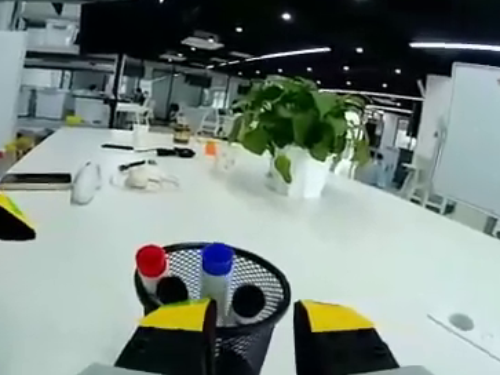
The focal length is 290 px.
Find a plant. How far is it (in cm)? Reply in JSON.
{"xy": [284, 112], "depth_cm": 65.3}
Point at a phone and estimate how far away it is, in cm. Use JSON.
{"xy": [11, 181], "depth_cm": 43.7}
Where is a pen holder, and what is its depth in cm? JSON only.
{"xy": [241, 342], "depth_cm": 12.5}
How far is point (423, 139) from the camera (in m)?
4.450
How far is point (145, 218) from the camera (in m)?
0.456
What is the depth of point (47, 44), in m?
1.702
